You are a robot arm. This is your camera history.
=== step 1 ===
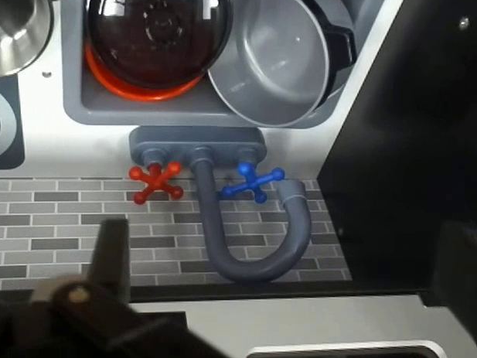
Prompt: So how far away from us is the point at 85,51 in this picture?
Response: Roughly 46.2 centimeters.

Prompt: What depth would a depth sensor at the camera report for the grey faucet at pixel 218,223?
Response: I'd say 47.6 centimeters.

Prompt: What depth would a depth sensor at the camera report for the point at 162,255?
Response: 51.9 centimeters from the camera.

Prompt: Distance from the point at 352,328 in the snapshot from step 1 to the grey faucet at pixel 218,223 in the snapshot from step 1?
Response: About 15.1 centimeters.

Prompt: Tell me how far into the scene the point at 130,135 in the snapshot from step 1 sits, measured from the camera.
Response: Close to 52.1 centimeters.

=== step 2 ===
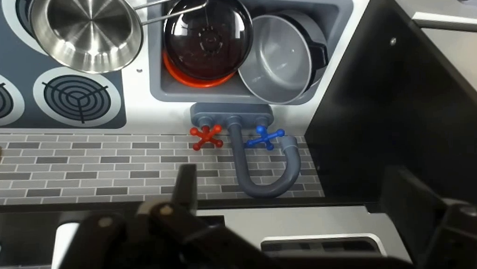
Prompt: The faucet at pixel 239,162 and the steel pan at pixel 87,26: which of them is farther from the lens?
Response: the faucet

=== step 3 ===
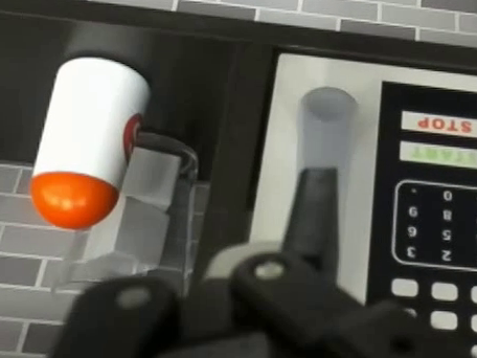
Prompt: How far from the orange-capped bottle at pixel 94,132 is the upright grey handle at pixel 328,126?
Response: Around 9.3 centimeters, point to point.

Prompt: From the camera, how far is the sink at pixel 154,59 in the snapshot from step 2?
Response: Roughly 45.2 centimeters from the viewpoint.

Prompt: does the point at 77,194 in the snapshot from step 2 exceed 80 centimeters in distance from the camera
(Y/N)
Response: N

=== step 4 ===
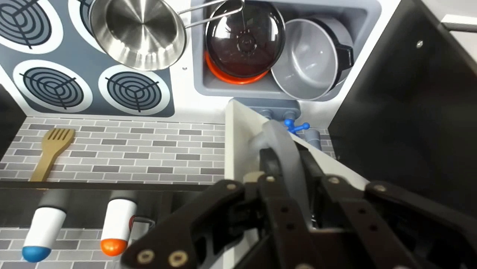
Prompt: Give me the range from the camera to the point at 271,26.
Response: I'd estimate 39.6 centimeters.

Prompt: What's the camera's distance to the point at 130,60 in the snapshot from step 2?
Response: Depth: 41.7 centimeters.

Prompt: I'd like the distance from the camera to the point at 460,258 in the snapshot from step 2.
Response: Approximately 8.8 centimeters.

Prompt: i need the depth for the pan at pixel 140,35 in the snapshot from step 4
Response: It's about 37.9 centimeters away.

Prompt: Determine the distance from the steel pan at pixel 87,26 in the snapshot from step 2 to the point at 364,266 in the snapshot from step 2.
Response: 40.6 centimeters or so.

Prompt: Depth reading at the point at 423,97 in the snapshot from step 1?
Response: Roughly 45.3 centimeters from the viewpoint.

